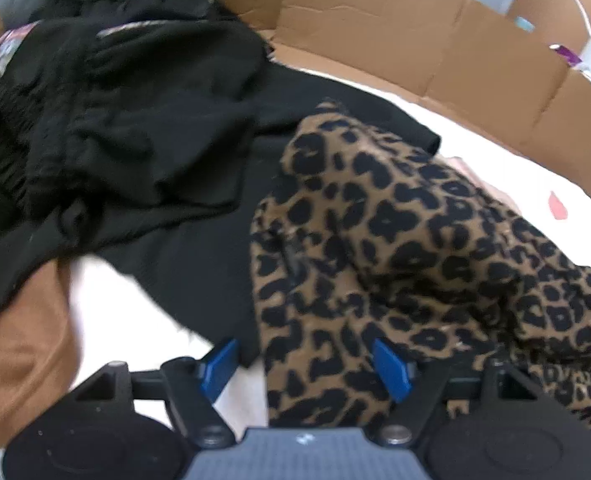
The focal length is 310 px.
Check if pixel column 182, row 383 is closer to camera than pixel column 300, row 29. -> yes
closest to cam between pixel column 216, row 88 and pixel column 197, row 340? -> pixel column 197, row 340
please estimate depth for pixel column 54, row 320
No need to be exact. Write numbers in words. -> thirteen centimetres
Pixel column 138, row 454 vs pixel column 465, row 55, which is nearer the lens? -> pixel column 138, row 454
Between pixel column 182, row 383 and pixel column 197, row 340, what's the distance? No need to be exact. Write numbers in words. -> eight centimetres
